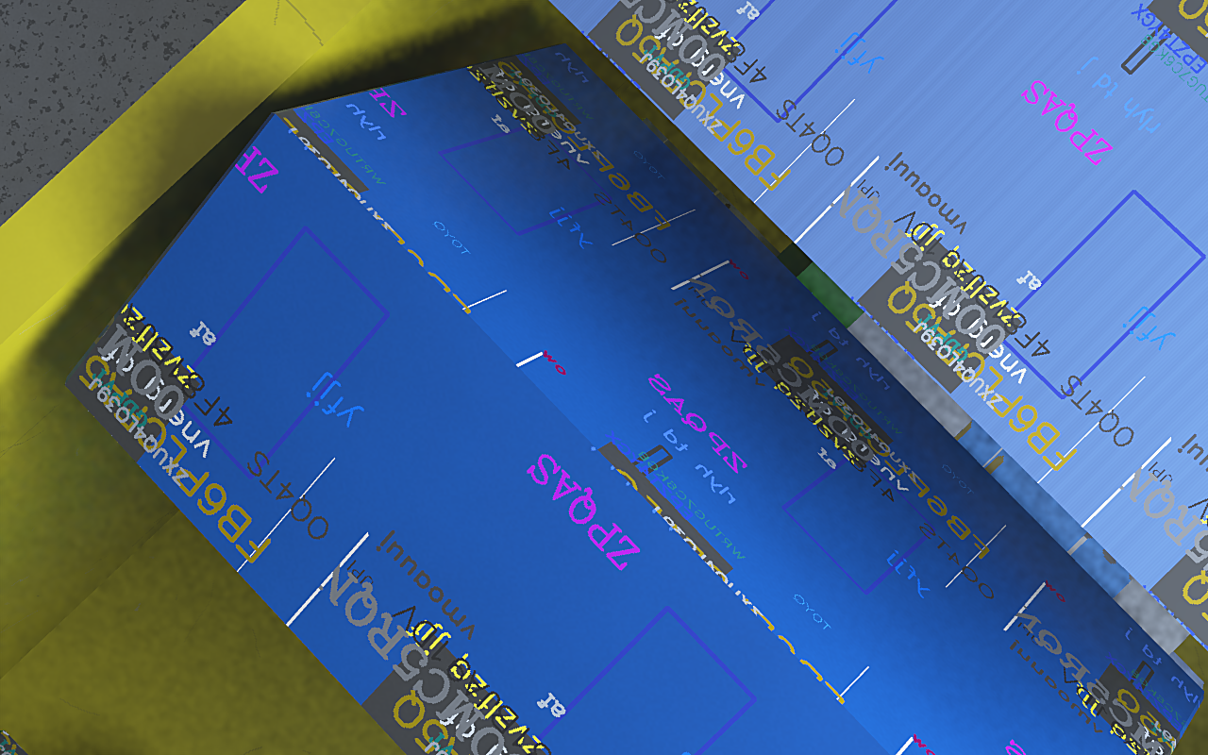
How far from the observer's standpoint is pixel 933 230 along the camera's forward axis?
35.0cm

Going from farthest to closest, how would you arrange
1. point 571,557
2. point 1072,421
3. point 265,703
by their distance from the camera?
point 265,703 → point 571,557 → point 1072,421

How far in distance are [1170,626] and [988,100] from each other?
14.7 centimetres

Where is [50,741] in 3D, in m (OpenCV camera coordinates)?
(-0.129, 0.085, 0.598)

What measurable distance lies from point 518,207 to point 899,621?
0.285 ft

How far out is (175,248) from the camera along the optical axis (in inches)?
15.08

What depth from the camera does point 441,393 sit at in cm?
37.0

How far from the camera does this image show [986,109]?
350mm

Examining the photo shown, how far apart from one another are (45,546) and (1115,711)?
8.96 inches

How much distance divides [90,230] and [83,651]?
0.751 feet

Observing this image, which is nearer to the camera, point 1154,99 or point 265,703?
point 1154,99

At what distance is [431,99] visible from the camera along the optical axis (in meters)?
0.409

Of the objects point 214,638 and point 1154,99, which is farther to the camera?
point 214,638

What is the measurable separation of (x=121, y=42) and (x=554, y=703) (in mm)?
301

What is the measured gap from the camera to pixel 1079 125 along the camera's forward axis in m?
0.346

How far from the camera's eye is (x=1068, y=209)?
1.133ft

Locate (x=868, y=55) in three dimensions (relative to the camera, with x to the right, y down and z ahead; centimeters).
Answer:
(3.6, -4.4, 35.5)

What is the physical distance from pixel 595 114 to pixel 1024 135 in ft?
0.381

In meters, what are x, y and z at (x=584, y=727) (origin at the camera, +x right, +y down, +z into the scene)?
(-0.003, 0.051, 0.373)

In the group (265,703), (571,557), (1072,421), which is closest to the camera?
(1072,421)

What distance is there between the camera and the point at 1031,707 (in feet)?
1.289

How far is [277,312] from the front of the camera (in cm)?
37.8
